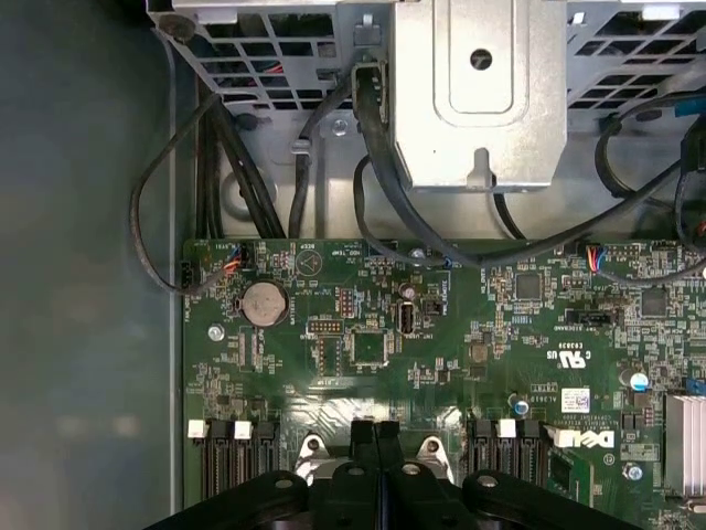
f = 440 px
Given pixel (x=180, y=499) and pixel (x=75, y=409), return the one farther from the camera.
pixel (x=180, y=499)

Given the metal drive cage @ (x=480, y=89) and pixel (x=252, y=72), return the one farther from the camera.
pixel (x=252, y=72)

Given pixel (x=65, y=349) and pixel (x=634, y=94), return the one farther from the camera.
pixel (x=634, y=94)

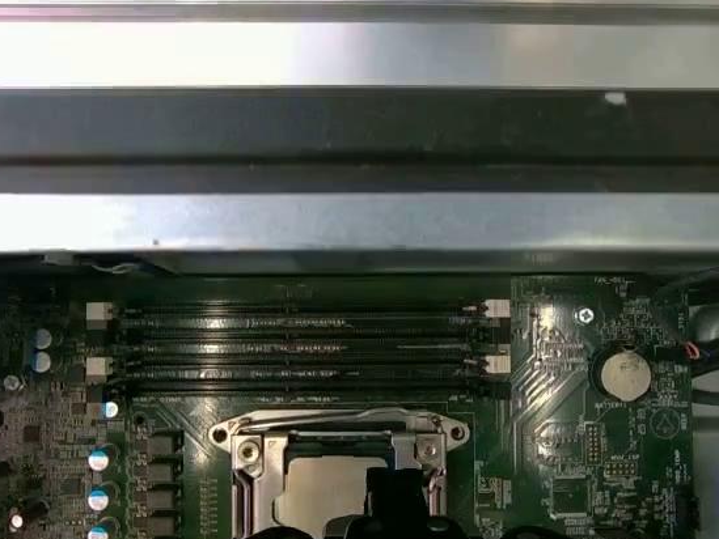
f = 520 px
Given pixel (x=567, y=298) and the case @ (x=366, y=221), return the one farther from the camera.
pixel (x=567, y=298)

